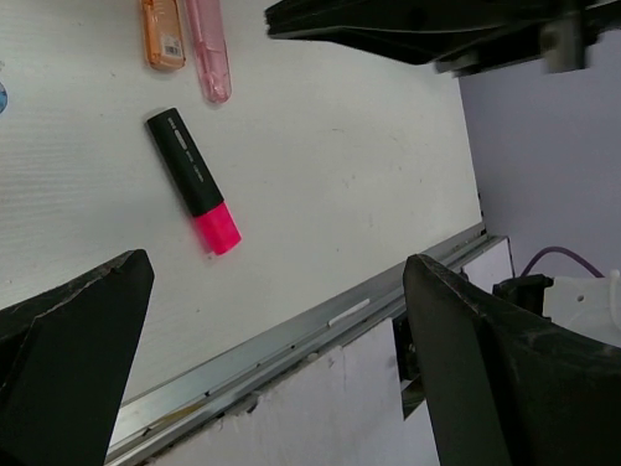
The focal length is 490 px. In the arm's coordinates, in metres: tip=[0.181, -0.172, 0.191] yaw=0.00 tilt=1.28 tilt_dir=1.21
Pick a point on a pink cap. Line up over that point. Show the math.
Pink cap: at (207, 26)
Where the gripper would land: (33, 284)
Gap right in the picture ≈ 0.090 m
Gap up in the picture ≈ 0.192 m
Picture right, in the arm's axes = (cos(yaw), sin(yaw)) = (cos(0.00), sin(0.00)) = (1.000, 0.000)
Picture up, in the arm's axes = (-sin(yaw), cos(yaw)) = (0.000, 1.000)
Move = gap right * picture right + gap up * picture up = 0.090 * (1.000, 0.000) + 0.192 * (0.000, 1.000) = (0.090, 0.192) m
Goal = tip + move = (0.181, -0.172) + (0.090, 0.192) = (0.271, 0.020) m
Length of the move = sqrt(0.090^2 + 0.192^2) = 0.212 m
Lined up before moving (within 0.02 m)? 0.212 >= 0.02, so no
